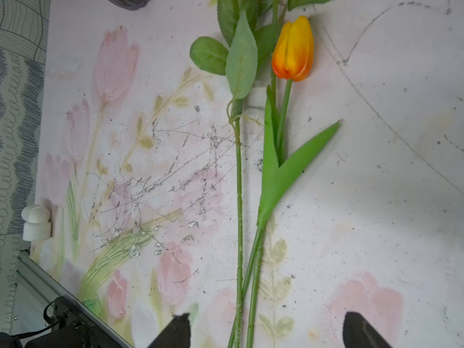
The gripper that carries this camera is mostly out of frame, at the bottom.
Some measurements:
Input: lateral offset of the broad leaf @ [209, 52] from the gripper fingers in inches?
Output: Left by 2.2 in.
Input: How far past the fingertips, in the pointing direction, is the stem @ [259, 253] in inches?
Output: Roughly 4.7 in.
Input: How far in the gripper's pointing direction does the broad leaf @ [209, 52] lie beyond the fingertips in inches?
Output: Roughly 7.9 in.
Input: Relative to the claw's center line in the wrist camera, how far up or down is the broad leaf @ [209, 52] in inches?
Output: Up by 4.1 in.
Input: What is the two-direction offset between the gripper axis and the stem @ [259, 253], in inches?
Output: Left by 0.2 in, then down by 2.5 in.
